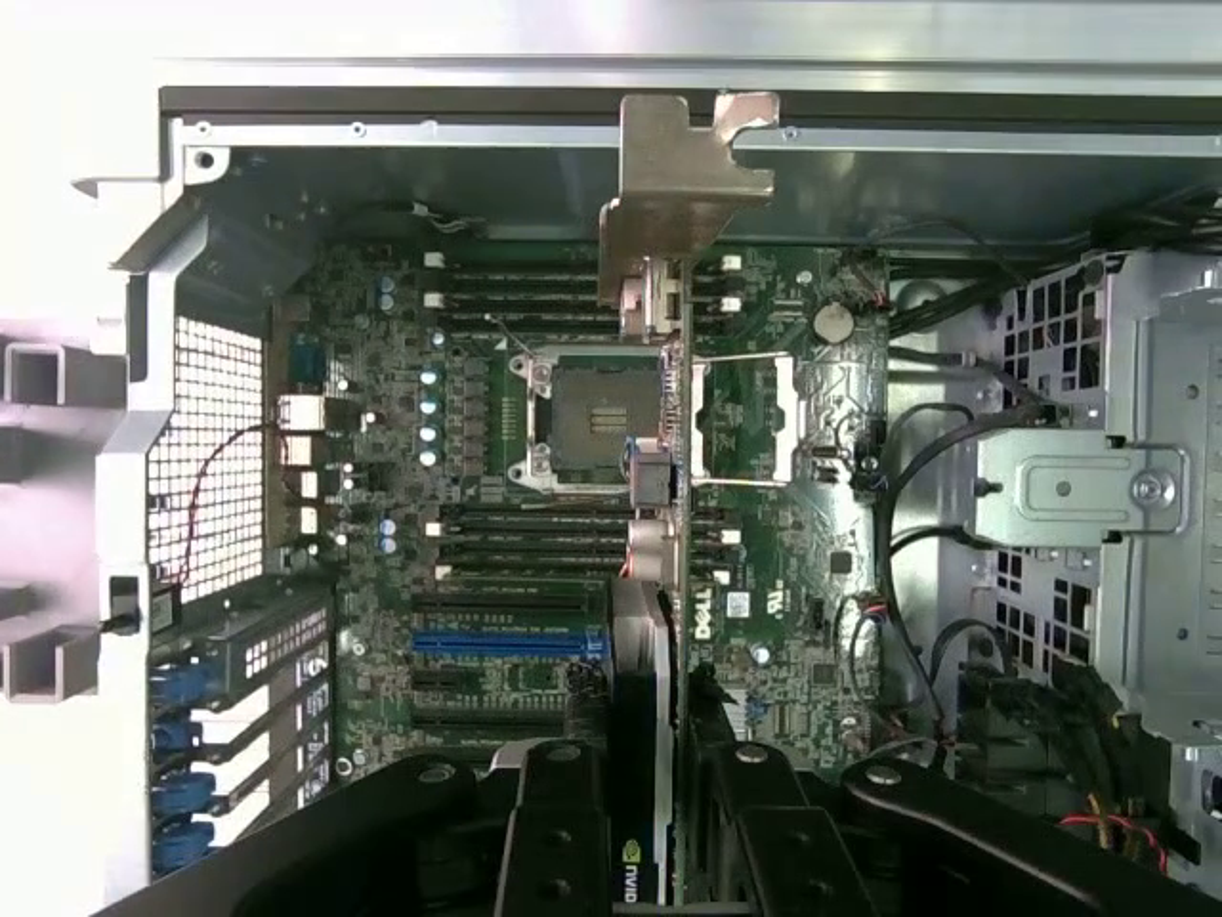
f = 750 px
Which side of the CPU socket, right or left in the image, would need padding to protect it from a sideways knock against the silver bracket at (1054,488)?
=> Right.
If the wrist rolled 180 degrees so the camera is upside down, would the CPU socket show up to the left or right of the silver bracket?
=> Right.
